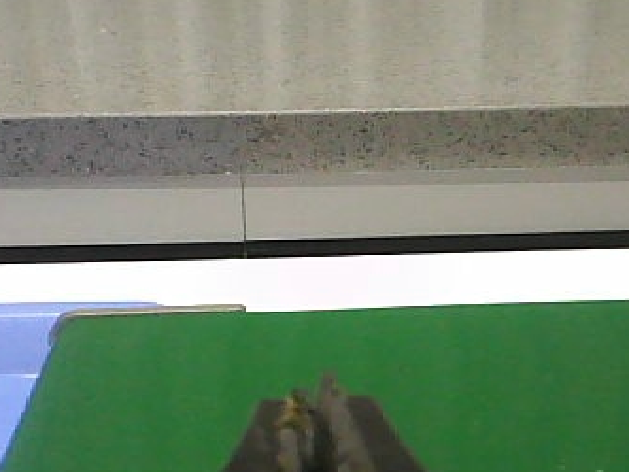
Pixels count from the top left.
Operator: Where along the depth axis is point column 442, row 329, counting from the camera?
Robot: Roughly 36.4 centimeters.
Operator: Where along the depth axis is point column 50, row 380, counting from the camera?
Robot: Roughly 33.6 centimeters.
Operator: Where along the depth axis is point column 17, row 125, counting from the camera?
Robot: Roughly 54.0 centimeters.
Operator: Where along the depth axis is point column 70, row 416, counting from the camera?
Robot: Roughly 31.8 centimeters.
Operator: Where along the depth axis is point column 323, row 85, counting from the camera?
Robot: Roughly 58.8 centimeters.
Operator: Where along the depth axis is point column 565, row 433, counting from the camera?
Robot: Roughly 30.4 centimeters.
